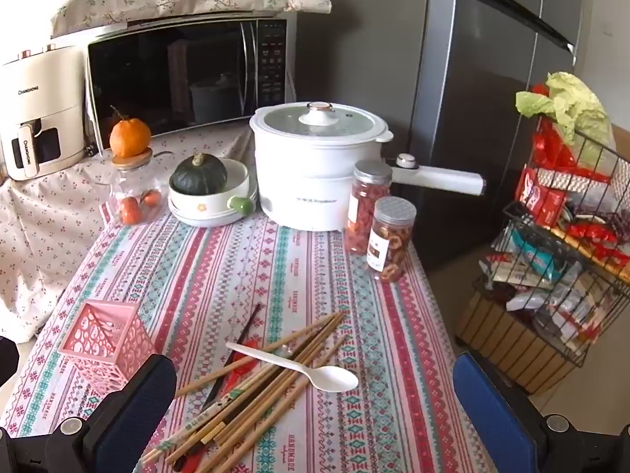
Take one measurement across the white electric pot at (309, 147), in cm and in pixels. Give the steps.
Physical span ≈ 22.2 cm
Edges: (321, 102), (321, 230)
Apparent span = 230 - 102 = 128 px
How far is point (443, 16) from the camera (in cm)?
48.5
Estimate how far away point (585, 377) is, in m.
0.665
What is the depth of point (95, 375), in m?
0.272
